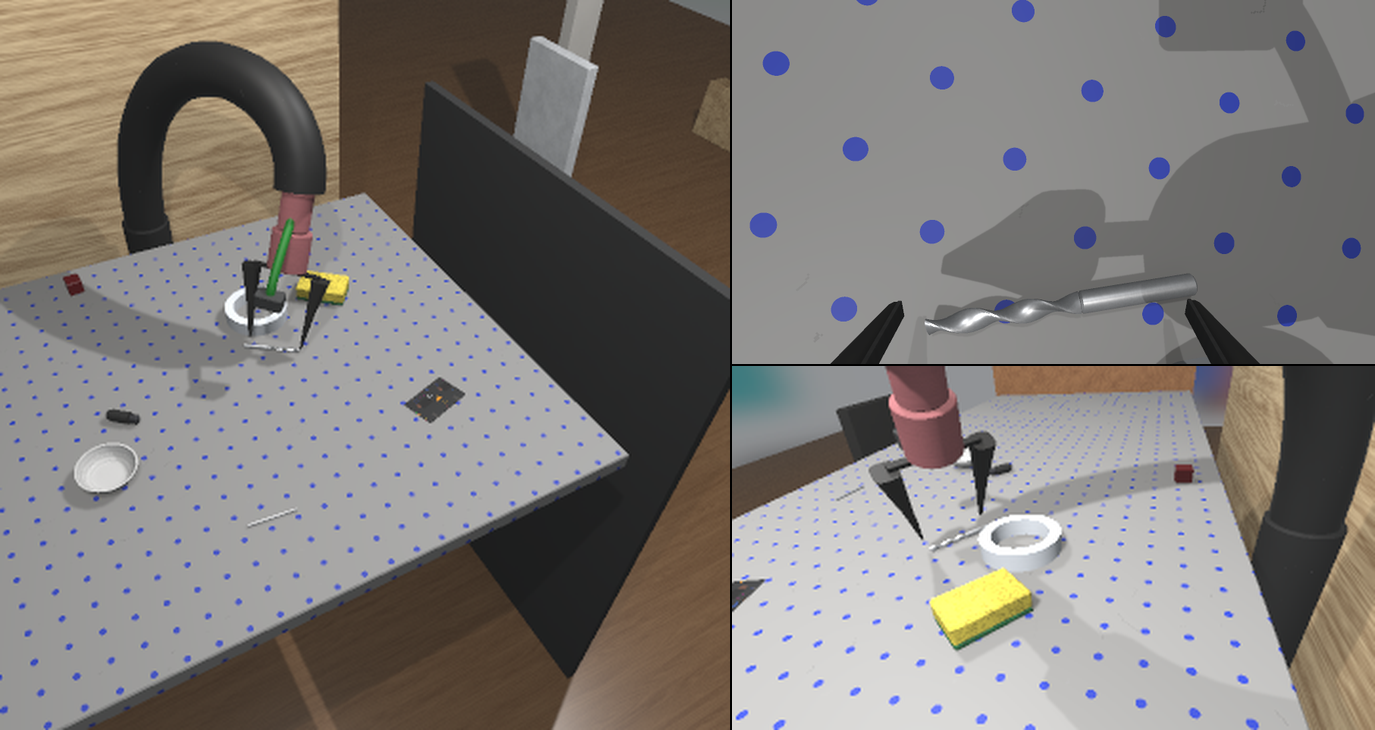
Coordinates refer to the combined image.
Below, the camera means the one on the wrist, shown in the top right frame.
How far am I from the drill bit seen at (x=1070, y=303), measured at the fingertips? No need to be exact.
0.02m.
